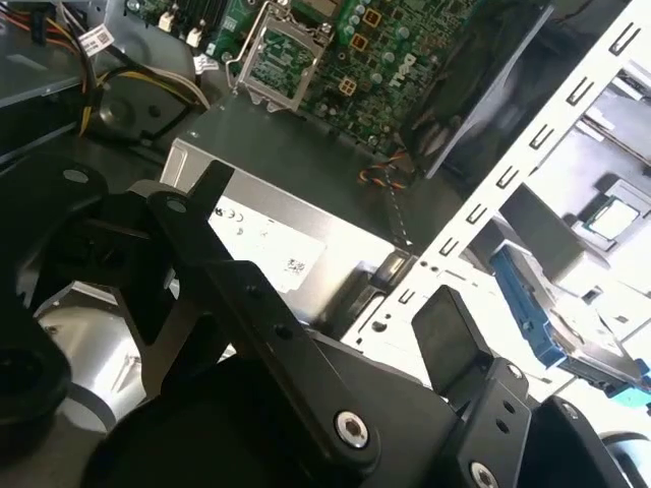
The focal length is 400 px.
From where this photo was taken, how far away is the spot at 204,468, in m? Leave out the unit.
0.055

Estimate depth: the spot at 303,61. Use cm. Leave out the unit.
30.7

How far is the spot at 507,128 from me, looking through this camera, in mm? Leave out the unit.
189

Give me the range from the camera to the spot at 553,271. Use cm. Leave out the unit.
25.8

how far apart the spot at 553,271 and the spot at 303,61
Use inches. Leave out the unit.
9.2

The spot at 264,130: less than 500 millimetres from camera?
yes

